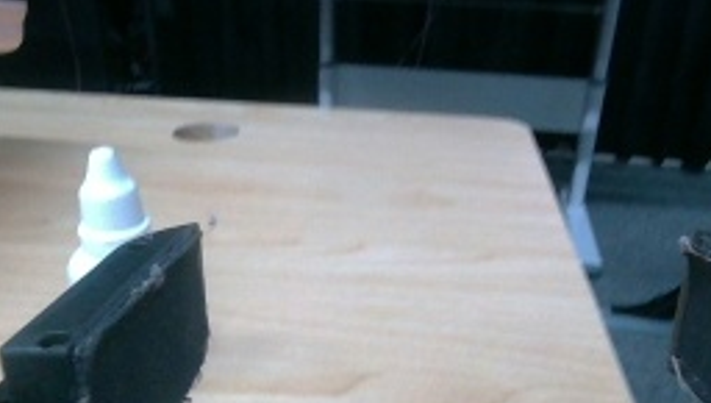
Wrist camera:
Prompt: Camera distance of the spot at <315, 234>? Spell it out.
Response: thirty-one centimetres

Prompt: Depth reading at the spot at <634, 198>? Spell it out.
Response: one hundred eighty-one centimetres

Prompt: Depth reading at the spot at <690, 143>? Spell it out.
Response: one hundred seventy-six centimetres

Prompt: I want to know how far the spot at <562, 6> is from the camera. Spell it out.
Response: one hundred fifty-one centimetres

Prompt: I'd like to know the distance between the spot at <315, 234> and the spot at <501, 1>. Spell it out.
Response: one hundred thirty-seven centimetres

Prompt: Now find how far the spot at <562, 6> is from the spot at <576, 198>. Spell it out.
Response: forty-eight centimetres

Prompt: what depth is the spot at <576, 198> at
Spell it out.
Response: one hundred fifty-three centimetres

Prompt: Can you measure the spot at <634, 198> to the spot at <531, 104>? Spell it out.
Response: fifty-seven centimetres

